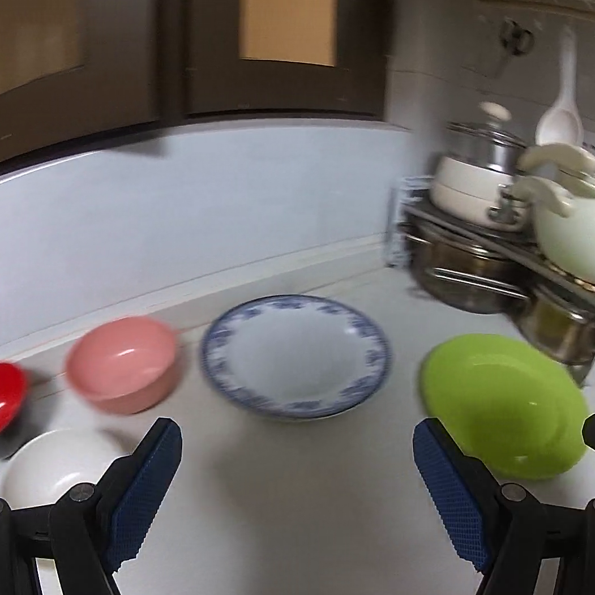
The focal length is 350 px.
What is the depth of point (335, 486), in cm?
27.2
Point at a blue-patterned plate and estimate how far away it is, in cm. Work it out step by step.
Position in the image: (296, 356)
Edge pixels: (201, 357), (390, 357)
Size in the image = 390 - 201 = 189 px
Real size ≈ 21.5 cm
Depth = focal length × real size / size in the image = 350 × 21.5 / 189 = 39.8 cm
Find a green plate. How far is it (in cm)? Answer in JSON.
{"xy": [504, 400], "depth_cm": 34.3}
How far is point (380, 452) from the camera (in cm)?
30.0
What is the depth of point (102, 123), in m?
0.25
